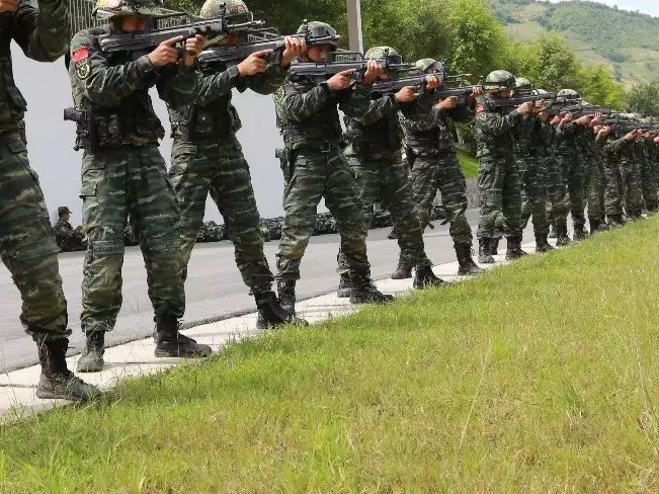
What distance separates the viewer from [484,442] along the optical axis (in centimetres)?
360

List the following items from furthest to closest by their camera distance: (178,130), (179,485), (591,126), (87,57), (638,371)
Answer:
(591,126) > (178,130) > (87,57) > (638,371) > (179,485)

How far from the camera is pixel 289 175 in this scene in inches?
331

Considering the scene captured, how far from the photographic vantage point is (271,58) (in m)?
7.14

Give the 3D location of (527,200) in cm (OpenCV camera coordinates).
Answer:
(253, -60, 1361)

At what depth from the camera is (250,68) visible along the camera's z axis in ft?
22.8

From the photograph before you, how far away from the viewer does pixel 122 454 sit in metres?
3.65

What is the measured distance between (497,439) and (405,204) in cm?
611

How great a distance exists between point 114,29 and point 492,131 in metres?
7.62

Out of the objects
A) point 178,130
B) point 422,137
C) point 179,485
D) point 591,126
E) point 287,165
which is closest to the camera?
point 179,485

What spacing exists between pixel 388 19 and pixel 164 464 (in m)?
48.0

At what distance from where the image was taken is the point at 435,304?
7.64 meters

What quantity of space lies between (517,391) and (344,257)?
530cm

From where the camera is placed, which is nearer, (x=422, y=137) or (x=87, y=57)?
(x=87, y=57)

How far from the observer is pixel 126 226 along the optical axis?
19.8 feet

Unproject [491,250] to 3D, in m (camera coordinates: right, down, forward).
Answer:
(1.96, 0.03, 12.97)

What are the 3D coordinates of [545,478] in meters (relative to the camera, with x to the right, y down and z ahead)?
(0.63, 0.68, 3.19)

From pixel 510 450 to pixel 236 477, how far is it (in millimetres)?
900

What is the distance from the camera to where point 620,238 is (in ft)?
46.5

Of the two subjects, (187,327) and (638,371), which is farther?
(187,327)

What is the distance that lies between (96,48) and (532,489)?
3968 mm

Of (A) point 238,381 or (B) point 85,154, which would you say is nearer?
(A) point 238,381

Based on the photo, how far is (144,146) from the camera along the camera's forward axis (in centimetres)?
604
